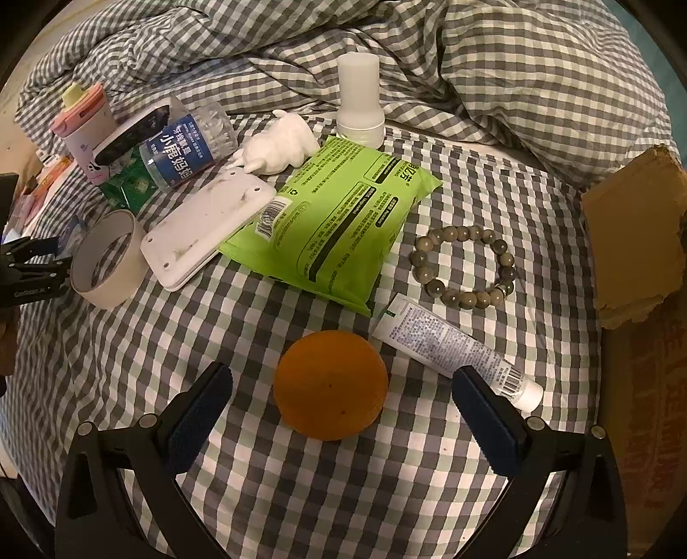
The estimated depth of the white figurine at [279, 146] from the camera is 19.0 cm.
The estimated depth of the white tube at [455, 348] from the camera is 14.4 cm.
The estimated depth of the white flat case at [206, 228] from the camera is 16.2 cm.
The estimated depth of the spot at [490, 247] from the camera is 18.3 cm.
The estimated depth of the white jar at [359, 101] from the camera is 17.4 cm.
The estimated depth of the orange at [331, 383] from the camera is 11.1 cm.
